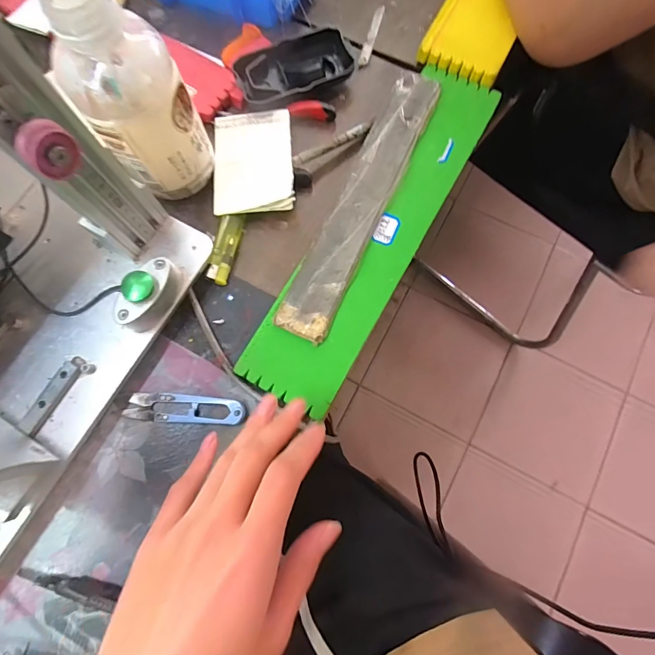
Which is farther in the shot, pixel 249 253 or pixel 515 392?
pixel 515 392

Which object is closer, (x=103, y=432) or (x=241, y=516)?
(x=241, y=516)

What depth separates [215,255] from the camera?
0.329 meters

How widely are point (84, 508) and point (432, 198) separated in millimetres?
381

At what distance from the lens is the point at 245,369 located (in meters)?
0.303

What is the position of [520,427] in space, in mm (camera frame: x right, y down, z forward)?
(488, 254, 963)

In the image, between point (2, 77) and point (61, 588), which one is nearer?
point (2, 77)

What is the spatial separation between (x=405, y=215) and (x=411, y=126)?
0.290 feet

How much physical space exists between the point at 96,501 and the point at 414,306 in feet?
2.840

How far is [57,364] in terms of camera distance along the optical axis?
0.297 metres

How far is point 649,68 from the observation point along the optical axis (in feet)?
1.313

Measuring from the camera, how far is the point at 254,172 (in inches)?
13.49

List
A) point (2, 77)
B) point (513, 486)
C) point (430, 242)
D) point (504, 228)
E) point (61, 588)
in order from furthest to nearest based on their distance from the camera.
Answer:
point (430, 242) > point (504, 228) > point (513, 486) > point (61, 588) > point (2, 77)

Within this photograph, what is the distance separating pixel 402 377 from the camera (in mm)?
996

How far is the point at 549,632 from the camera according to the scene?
31.1 centimetres

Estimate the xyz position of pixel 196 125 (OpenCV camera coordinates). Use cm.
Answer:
(-10.5, -16.1, 30.4)

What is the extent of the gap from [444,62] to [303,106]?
5.71 inches

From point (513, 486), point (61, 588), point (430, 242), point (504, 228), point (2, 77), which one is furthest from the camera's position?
point (430, 242)

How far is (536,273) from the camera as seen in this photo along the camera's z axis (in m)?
1.081

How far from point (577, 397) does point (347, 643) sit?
2.927ft

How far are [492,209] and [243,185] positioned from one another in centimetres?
95.0

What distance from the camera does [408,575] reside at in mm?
377

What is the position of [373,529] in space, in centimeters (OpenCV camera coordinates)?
(4.7, 20.8, 39.3)
